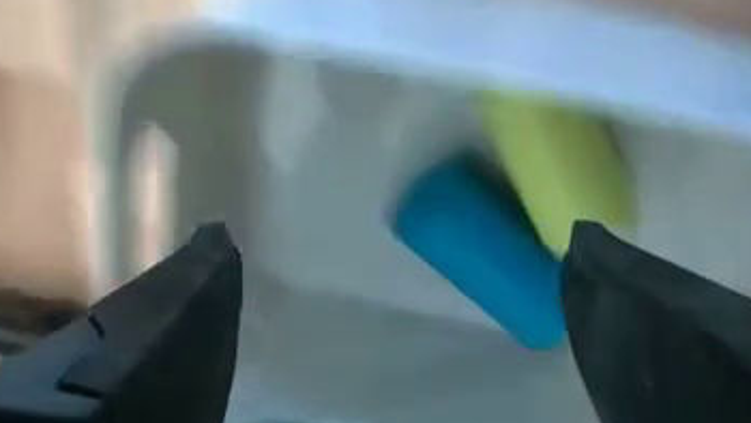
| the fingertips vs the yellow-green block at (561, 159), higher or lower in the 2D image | Lower. |
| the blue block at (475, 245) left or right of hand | Right. |
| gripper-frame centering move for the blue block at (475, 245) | 32 millimeters right, 47 millimeters down. |
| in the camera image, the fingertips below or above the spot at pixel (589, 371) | Above. |
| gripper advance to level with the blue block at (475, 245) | 91 millimeters. |
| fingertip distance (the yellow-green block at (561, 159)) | 99 millimeters. |
